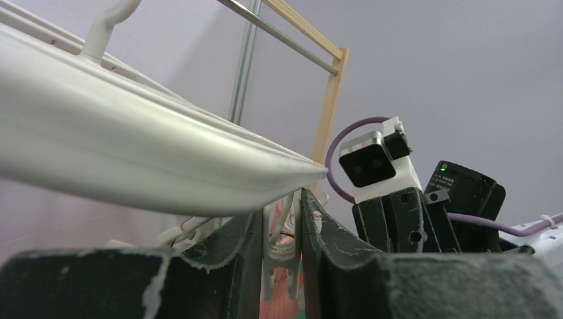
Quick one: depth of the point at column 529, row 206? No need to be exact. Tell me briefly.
Maybe 26 inches.
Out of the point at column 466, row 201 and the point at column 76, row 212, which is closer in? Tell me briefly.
It looks like the point at column 466, row 201 is nearer.
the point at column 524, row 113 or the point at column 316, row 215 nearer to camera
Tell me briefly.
That would be the point at column 316, row 215.
